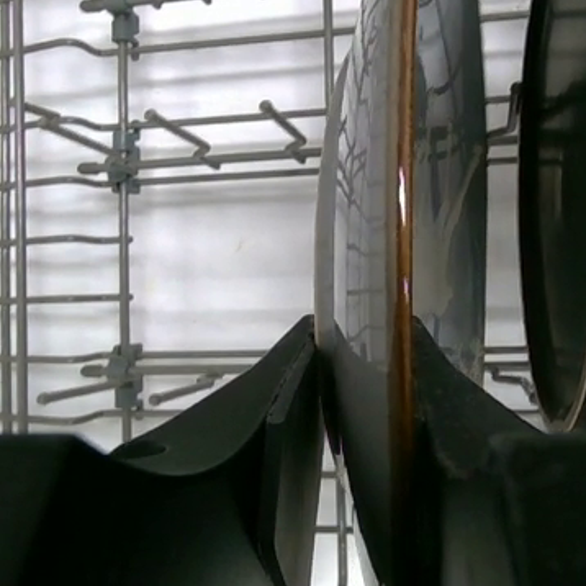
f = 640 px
1. Quick one: in the image, is the rack @ x=130, y=154 right of the plate @ x=400, y=241 or left of it?
(1) right (2) left
2
2. Does a forward translation of 20 inches carry the gripper's fingertips past the point level with the rack @ x=130, y=154?
(1) Yes (2) No
1
3. Thinking about the rack @ x=130, y=154, would the plate @ x=400, y=241 need to go farther away from the camera or closer to the camera to end up in the same spot?
(1) closer (2) farther
2
